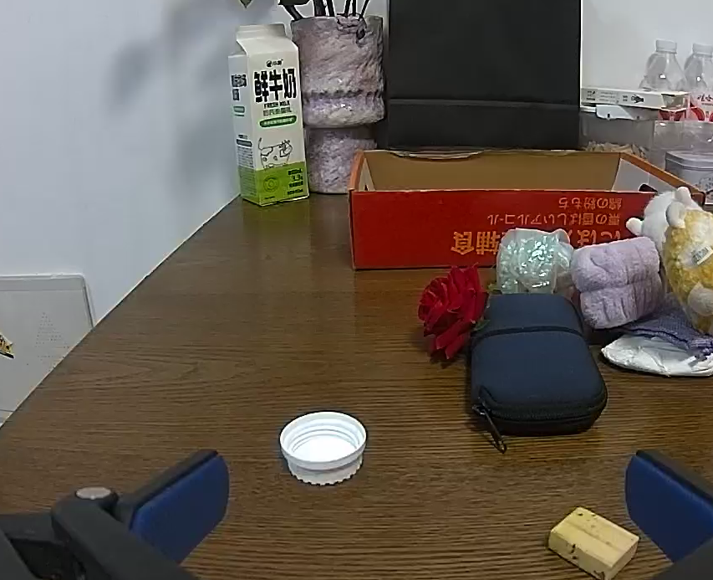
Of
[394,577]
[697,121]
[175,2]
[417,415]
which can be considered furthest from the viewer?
[175,2]

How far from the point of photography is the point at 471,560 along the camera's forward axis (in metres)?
0.23

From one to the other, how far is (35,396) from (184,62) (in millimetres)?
688

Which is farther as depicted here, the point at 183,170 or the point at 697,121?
the point at 183,170

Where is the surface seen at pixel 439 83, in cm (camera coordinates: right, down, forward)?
(10.4, -26.9, 77.7)

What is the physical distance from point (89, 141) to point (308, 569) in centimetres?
92.8

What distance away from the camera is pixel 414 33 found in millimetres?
759

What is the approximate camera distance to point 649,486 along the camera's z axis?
0.383 ft

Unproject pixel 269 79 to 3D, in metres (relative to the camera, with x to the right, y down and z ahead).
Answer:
(-0.113, -0.262, 0.749)

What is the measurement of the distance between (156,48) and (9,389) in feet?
2.50

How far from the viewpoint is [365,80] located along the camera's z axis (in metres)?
0.78

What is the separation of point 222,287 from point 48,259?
701mm

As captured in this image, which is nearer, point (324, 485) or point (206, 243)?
point (324, 485)

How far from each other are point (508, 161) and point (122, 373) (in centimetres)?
51.7

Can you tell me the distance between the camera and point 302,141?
2.619 ft

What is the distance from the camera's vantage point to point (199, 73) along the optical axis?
91.2 centimetres

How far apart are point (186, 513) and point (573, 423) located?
0.23 metres

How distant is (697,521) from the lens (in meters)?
0.10

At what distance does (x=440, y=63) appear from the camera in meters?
0.77

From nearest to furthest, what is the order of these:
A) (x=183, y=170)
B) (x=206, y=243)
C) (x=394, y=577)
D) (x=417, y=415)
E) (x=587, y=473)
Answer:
(x=394, y=577) < (x=587, y=473) < (x=417, y=415) < (x=206, y=243) < (x=183, y=170)

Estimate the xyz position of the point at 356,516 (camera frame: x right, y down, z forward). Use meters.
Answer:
(-0.001, 0.099, 0.261)

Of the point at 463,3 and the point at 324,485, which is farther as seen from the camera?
the point at 463,3

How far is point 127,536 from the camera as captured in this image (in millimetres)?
82
